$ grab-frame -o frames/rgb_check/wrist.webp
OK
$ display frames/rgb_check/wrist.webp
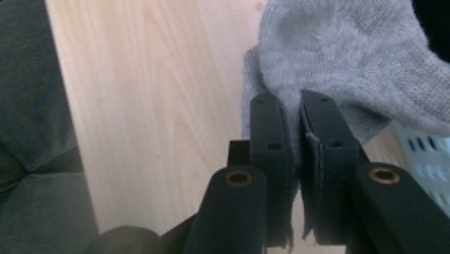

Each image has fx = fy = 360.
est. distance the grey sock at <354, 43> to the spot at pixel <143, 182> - 166mm
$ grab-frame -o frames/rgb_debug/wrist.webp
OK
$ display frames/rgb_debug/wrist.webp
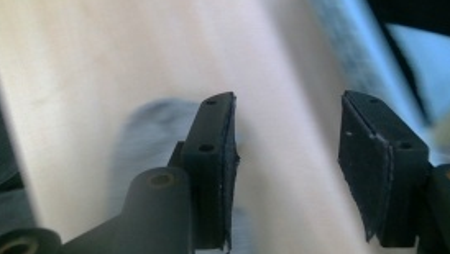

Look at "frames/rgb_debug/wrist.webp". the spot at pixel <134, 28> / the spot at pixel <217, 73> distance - 64mm
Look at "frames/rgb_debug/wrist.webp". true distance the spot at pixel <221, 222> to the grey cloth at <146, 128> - 146mm
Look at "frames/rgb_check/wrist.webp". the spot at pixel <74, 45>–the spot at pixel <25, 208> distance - 189mm
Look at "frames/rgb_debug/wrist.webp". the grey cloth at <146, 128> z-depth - 216mm
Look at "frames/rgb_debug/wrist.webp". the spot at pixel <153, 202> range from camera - 66mm
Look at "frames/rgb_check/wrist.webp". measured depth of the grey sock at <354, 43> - 141mm
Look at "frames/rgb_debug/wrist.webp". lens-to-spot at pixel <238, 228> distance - 202mm
